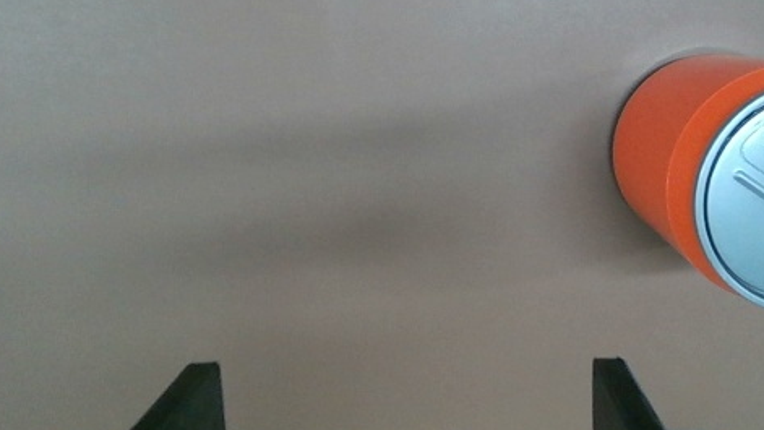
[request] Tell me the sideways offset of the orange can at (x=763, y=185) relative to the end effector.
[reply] Right: 22.5 cm
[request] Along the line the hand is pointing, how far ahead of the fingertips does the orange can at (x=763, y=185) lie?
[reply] Approx. 25.8 cm
